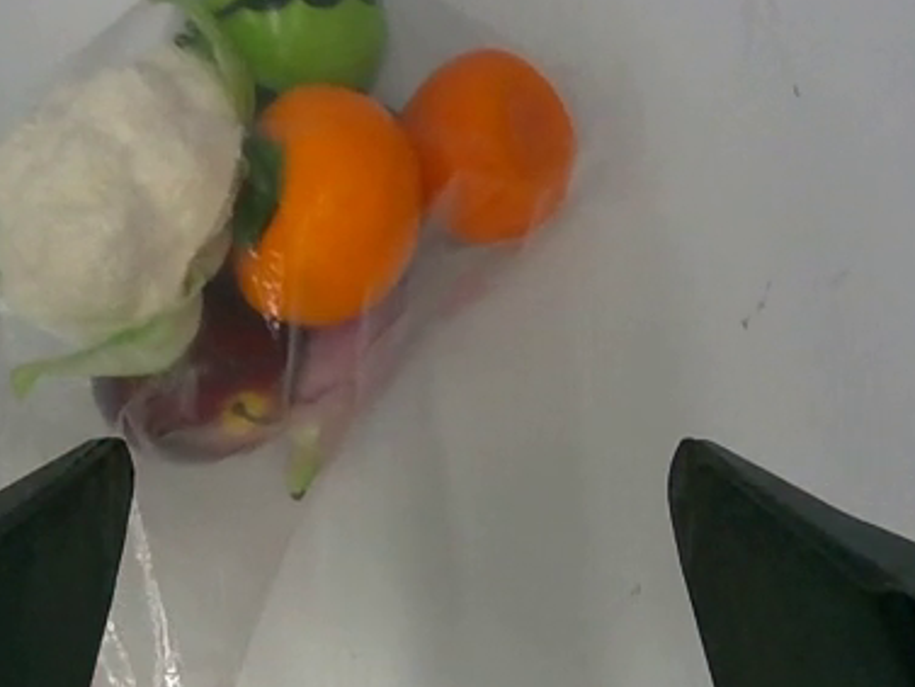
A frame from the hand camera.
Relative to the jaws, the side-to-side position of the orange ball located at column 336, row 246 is 2.2 cm left.
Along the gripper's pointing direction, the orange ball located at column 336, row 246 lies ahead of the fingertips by 15.1 cm.
